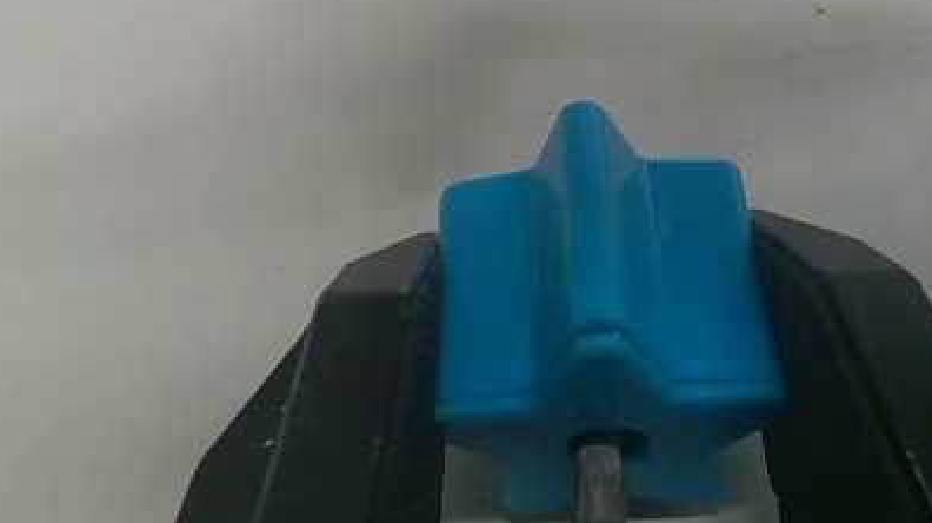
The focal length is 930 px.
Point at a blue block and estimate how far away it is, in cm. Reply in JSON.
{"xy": [601, 290], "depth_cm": 7.5}
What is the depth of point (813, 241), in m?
0.08
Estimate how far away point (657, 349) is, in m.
0.08
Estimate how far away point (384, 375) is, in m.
0.07
